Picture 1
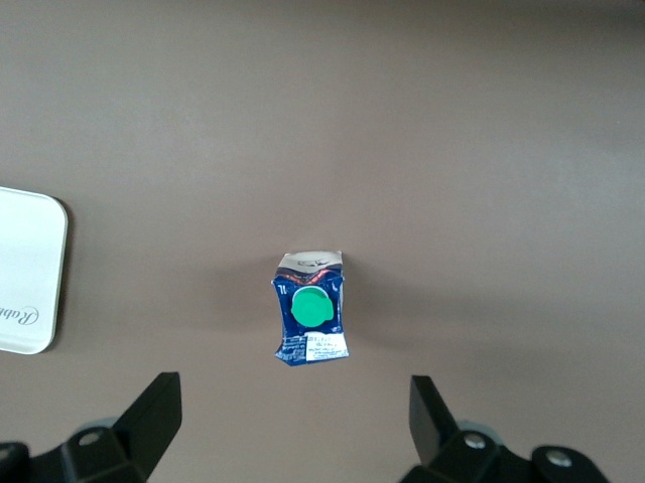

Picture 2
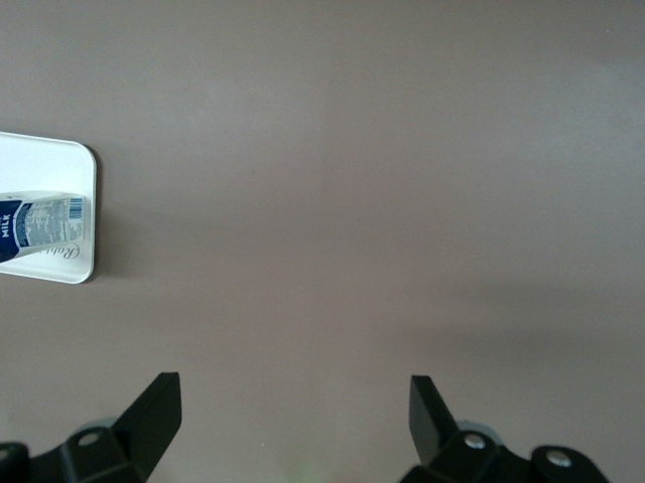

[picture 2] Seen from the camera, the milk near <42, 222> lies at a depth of 522 mm.
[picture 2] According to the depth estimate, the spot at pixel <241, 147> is 562 mm from the camera.
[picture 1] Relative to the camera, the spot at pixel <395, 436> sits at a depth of 542 mm.
